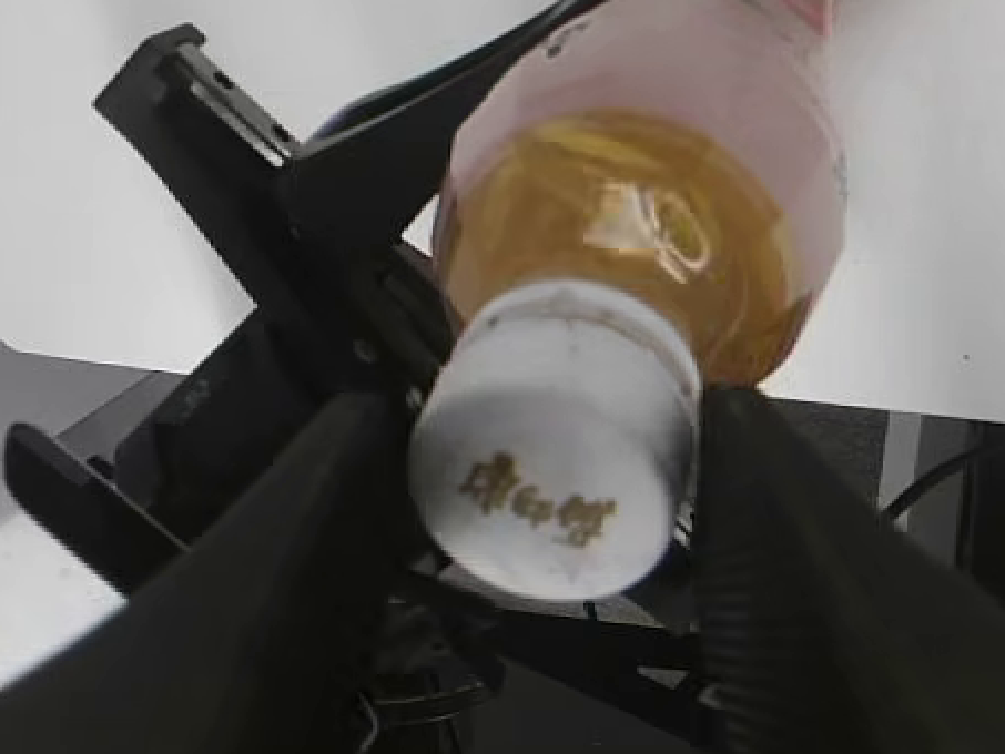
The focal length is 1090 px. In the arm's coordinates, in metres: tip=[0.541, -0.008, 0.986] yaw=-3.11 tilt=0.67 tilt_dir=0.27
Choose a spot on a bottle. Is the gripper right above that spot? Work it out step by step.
Bottle: pixel (691, 171)
Where the gripper would land: (542, 471)
Error right in the image ≈ -0.003 m
Error up in the image ≈ 0.021 m
Image right, in the arm's axes = (cos(yaw), sin(yaw)) = (cos(-3.11), sin(-3.11)) = (-1.000, -0.032)
Image up, in the arm's axes = (-sin(yaw), cos(yaw)) = (0.032, -1.000)
Move = error right × image right + error up × image up = -0.003 × (-1.000, -0.032) + 0.021 × (0.032, -1.000) = (0.004, -0.021) m
Goal = tip + move = (0.541, -0.008) + (0.004, -0.021) = (0.545, -0.029) m
Distance to move = √(0.004² + (-0.021)²) = 0.021 m
Lined up (within 0.02 m)? 0.021 ≥ 0.02, so no
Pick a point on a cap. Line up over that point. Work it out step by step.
Cap: pixel (555, 457)
Where the gripper would land: (542, 471)
Error right in the image ≈ 0.005 m
Error up in the image ≈ 0.010 m
Image right, in the arm's axes = (cos(yaw), sin(yaw)) = (cos(-3.11), sin(-3.11)) = (-1.000, -0.032)
Image up, in the arm's axes = (-sin(yaw), cos(yaw)) = (0.032, -1.000)
Move = error right × image right + error up × image up = 0.005 × (-1.000, -0.032) + 0.010 × (0.032, -1.000) = (-0.005, -0.010) m
Goal = tip + move = (0.541, -0.008) + (-0.005, -0.010) = (0.536, -0.018) m
Distance to move = √((-0.005)² + (-0.010)²) = 0.011 m
Lined up before moving (within 0.02 m)? 0.011 < 0.02, so yes
